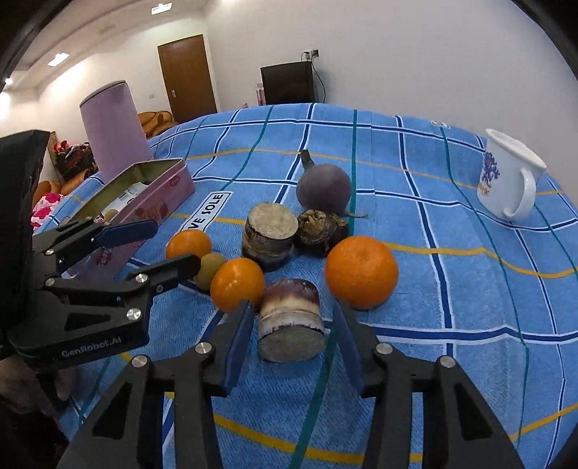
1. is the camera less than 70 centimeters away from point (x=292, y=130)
yes
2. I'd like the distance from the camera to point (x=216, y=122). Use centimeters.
Point (x=216, y=122) sits about 38 centimeters away.
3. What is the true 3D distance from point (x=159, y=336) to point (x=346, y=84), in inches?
~69 inches
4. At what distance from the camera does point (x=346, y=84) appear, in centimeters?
Looks like 124 centimeters.
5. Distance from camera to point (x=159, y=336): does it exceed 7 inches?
no
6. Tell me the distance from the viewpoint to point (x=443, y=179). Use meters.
That's 0.25 meters.
